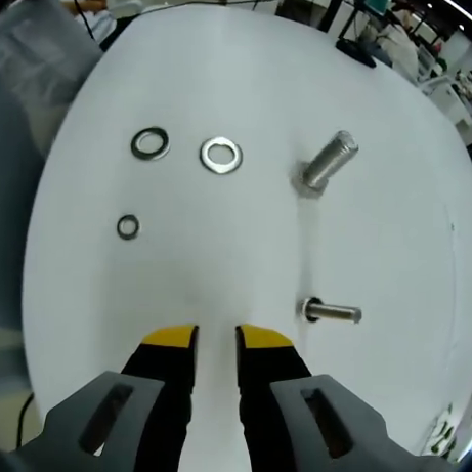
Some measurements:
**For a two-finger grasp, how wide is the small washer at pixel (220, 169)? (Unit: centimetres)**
Approx. 3.6 centimetres.

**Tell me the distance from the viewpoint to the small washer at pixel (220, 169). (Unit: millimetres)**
Approx. 171 millimetres.

